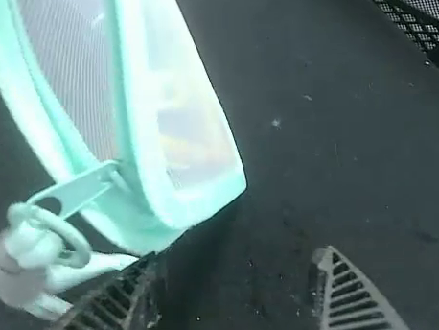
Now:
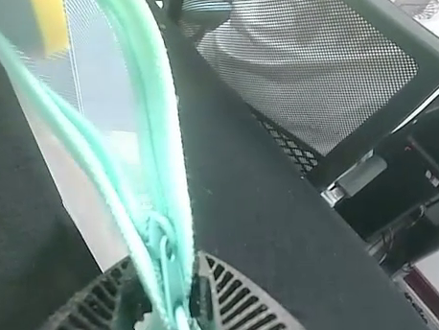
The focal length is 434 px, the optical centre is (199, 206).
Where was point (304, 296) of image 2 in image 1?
[434, 216]
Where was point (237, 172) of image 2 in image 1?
[341, 68]
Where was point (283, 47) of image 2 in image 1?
out of view
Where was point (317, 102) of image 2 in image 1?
out of view
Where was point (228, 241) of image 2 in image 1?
[335, 157]
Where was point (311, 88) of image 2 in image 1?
out of view
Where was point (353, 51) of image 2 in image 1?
out of view
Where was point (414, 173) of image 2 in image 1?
out of view
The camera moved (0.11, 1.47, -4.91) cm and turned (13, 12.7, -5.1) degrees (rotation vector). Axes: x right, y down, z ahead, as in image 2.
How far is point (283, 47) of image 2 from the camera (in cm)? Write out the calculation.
Match in image 1: out of view, so can't triangulate
Depth by eye: about 62.6 cm
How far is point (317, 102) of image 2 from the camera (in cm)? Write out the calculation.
Match in image 1: out of view, so can't triangulate
Depth by eye: about 65.2 cm
